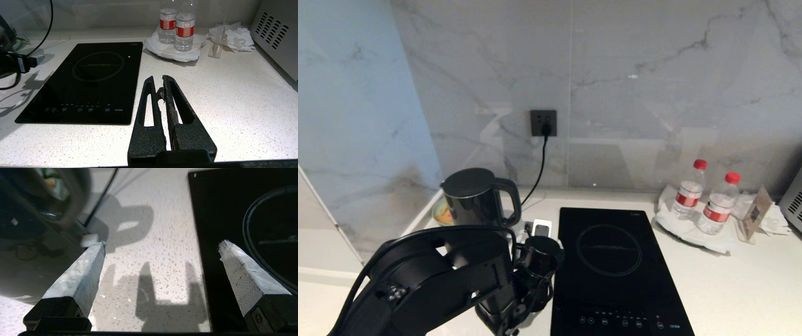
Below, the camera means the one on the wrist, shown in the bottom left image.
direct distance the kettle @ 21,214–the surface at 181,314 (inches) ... 7.3
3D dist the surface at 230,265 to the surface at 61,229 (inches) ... 6.6
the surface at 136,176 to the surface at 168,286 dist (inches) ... 10.6
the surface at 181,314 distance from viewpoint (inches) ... 7.0
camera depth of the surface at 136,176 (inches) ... 13.5
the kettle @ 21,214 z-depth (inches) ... 5.0
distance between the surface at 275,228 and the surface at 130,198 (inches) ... 9.6
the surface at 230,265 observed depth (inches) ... 4.2
